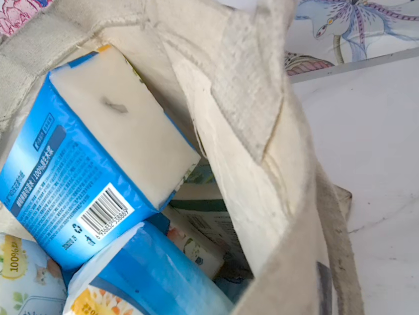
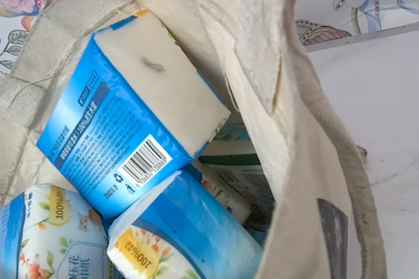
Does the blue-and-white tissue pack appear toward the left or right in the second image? Left.
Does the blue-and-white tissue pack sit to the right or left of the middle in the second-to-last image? Left.
